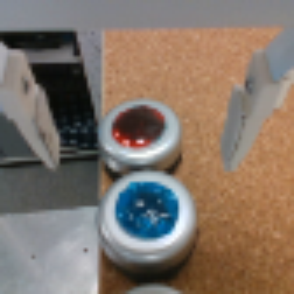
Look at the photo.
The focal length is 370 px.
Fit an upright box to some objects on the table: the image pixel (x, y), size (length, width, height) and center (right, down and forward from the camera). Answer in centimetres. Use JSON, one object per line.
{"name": "silver jar with blue lid", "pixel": [148, 218], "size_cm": [6.6, 6.5, 4.5], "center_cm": [0.2, 5.5, 25.7]}
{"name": "silver jar with blue lid", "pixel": [134, 134], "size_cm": [6.5, 6.0, 4.4], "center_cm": [-0.6, -0.3, 30.4]}

